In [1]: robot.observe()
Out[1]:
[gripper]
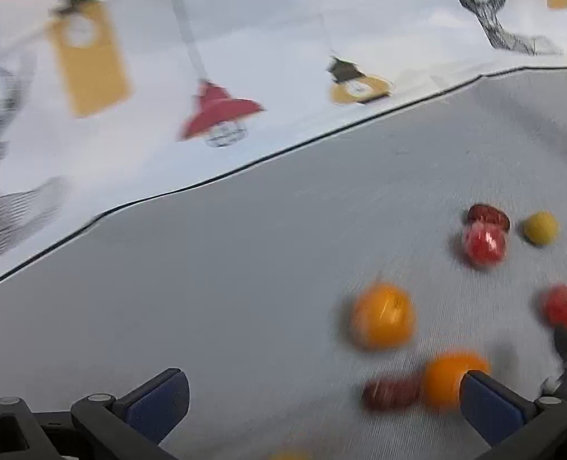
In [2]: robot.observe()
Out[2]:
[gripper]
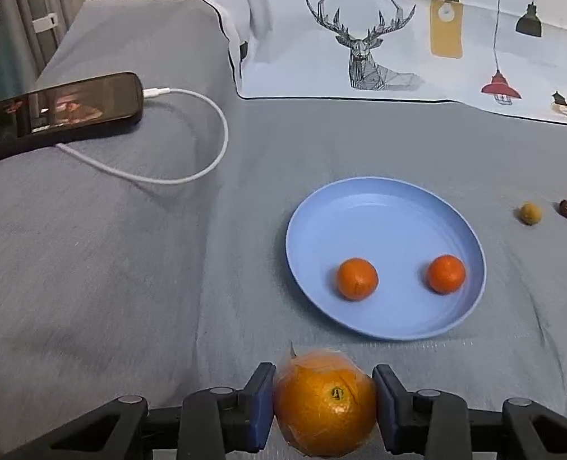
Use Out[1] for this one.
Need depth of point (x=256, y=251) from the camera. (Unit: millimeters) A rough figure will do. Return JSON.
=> {"value_mm": 294}
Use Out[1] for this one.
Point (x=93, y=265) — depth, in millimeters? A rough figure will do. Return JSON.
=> {"value_mm": 301}
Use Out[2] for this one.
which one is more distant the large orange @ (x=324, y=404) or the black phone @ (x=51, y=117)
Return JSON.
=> {"value": "black phone"}
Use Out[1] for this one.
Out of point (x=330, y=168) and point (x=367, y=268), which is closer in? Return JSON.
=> {"value": "point (x=367, y=268)"}
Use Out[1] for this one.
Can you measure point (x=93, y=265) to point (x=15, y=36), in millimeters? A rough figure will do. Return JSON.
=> {"value_mm": 252}
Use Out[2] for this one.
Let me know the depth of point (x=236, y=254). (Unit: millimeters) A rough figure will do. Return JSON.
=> {"value_mm": 417}
